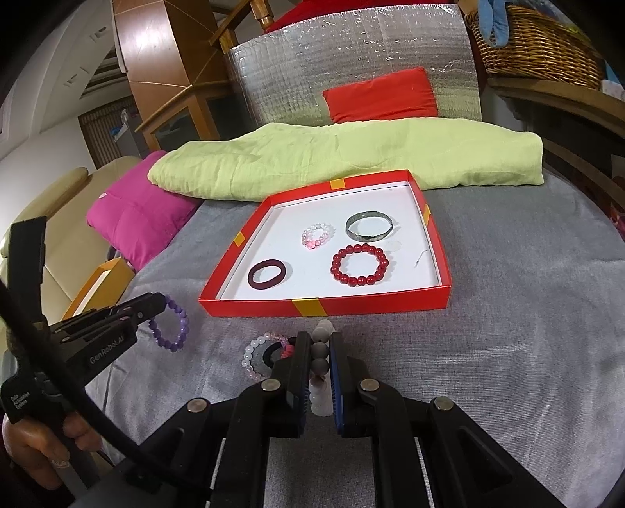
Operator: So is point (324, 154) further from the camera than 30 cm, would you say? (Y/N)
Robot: Y
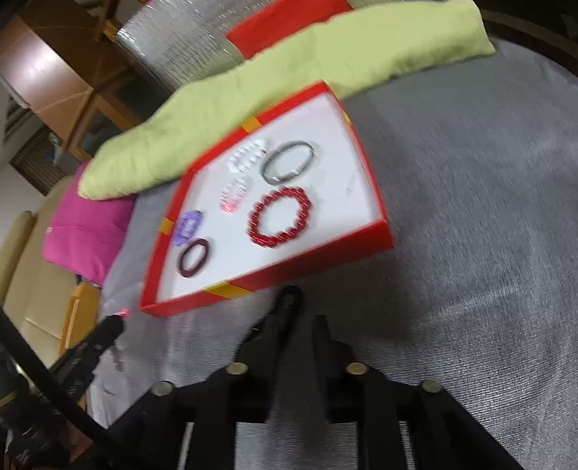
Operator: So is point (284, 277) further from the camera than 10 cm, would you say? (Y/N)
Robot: Y
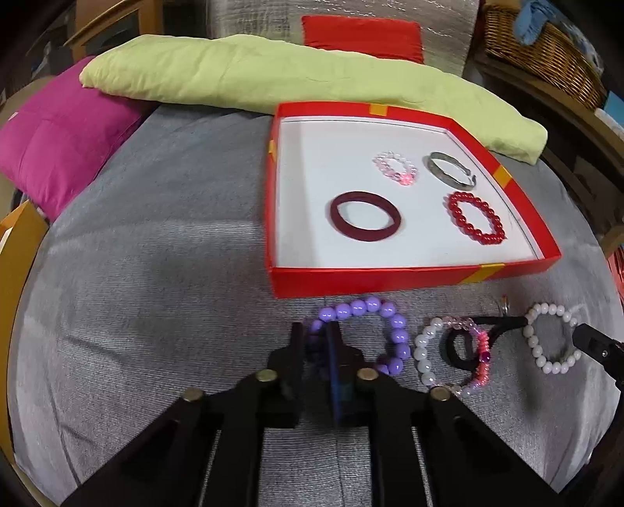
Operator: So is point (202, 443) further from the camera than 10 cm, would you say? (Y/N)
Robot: N
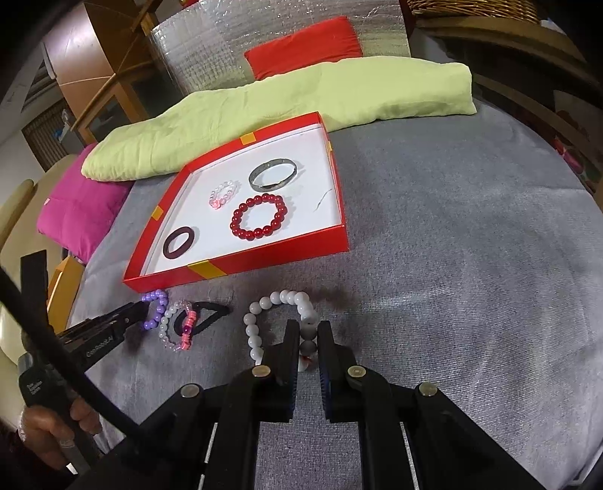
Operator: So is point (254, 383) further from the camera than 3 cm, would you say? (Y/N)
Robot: Y
